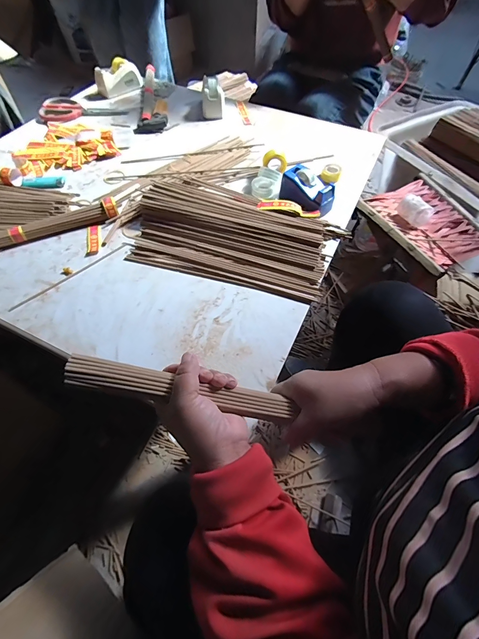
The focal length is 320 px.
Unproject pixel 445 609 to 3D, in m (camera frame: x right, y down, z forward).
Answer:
(0.107, 0.150, 0.164)

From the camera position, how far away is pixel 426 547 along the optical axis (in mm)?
194

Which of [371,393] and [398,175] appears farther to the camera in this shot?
[398,175]

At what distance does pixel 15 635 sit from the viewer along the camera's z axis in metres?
0.320

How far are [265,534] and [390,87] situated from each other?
2.140 meters

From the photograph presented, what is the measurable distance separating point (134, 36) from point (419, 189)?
114.5 cm

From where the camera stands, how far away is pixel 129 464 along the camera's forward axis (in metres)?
0.756

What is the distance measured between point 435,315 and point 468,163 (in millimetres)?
696

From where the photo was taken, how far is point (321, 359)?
91.0 centimetres

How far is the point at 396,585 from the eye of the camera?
0.187m

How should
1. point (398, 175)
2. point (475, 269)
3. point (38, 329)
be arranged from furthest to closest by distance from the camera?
point (398, 175) > point (475, 269) > point (38, 329)

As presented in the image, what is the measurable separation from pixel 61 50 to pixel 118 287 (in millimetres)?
2208

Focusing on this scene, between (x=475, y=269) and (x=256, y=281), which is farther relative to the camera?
(x=475, y=269)

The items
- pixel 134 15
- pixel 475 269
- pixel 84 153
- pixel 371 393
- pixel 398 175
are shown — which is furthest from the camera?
pixel 134 15

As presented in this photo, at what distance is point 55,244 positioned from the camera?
0.548 m

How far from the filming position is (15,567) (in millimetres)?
654

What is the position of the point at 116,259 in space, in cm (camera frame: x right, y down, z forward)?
(-20.5, -9.9, 52.7)

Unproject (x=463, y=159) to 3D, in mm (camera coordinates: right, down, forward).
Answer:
(629, -448, 892)

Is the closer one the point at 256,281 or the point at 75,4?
the point at 256,281

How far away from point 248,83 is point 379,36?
509 millimetres

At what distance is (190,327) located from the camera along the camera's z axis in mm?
463

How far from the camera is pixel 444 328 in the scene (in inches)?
17.60

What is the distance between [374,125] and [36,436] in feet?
6.061
